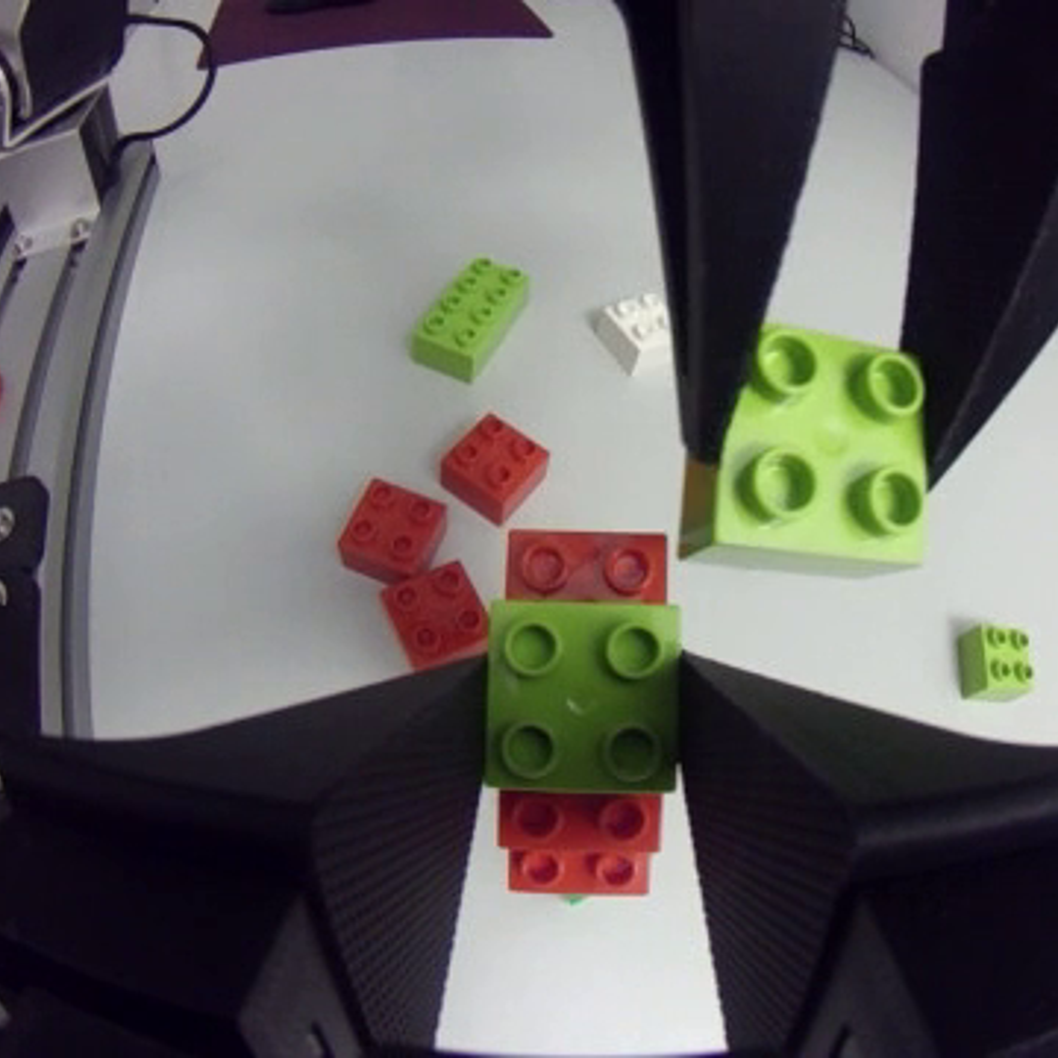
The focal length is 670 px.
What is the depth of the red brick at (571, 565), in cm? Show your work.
Real size ≈ 3.1 cm
Opposite edges: (506, 563), (664, 569)
Apparent size = √((664 - 506)² + (569 - 563)²) = 158 px
Distance = focal length · real size / apparent size = 670 · 3.1 / 158 = 13.1 cm
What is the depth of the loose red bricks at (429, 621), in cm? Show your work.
Real size ≈ 3.1 cm
Opposite edges: (398, 634), (480, 601)
Apparent size = √((480 - 398)² + (634 - 601)²) = 88 px
Distance = focal length · real size / apparent size = 670 · 3.1 / 88 = 23.6 cm
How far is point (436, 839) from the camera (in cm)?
7.4
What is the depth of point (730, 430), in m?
0.08
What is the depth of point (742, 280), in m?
0.07
